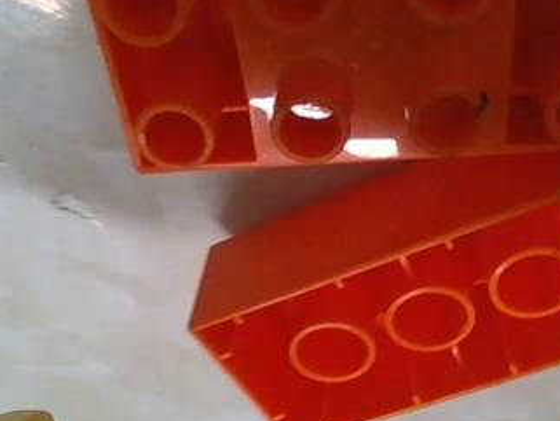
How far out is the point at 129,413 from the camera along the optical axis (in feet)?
0.498

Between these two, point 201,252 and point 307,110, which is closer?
point 307,110

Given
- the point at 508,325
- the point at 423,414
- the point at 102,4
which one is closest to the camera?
the point at 102,4

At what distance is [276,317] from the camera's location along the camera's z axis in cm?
11.0

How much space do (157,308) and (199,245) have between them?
0.71 inches

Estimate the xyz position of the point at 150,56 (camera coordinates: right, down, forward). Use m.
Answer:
(-0.015, -0.018, 0.082)

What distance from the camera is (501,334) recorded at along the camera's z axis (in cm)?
10.5

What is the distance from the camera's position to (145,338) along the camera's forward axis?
0.137 metres

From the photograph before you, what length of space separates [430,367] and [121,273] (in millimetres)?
57

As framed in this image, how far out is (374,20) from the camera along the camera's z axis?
0.075m

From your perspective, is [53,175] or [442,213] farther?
[53,175]

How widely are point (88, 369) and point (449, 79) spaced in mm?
100

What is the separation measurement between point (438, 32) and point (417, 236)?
0.027 m

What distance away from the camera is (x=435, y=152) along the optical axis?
80 millimetres

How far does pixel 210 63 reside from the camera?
0.084 m

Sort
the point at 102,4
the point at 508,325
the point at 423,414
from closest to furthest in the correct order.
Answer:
the point at 102,4 → the point at 508,325 → the point at 423,414

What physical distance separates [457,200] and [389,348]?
0.033 meters

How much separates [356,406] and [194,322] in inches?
1.21

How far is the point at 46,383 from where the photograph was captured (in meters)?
0.148

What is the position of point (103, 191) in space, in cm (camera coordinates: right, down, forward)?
(-2.9, -0.3, 11.7)

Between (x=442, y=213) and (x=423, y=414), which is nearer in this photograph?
(x=442, y=213)

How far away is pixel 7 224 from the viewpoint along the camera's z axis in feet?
0.404

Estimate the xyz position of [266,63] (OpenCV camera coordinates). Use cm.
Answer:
(-0.1, -1.7, 7.9)
